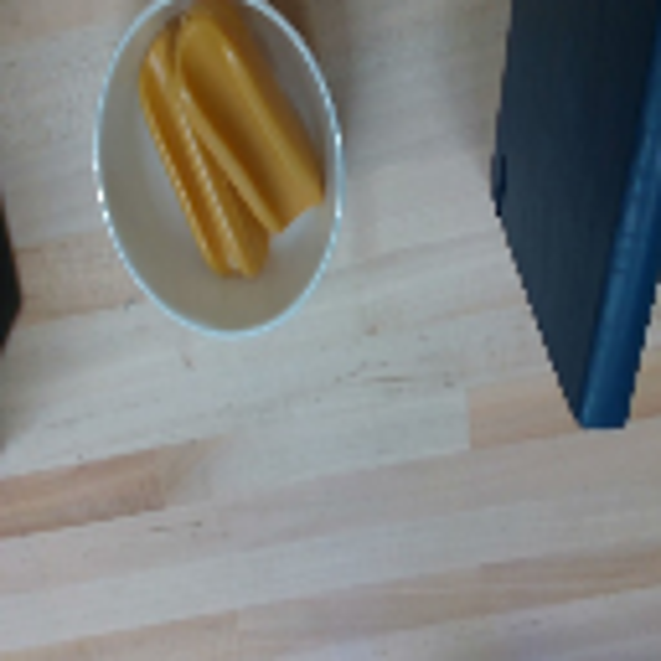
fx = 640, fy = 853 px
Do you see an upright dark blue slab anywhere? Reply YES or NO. YES
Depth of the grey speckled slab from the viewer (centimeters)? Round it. not in frame
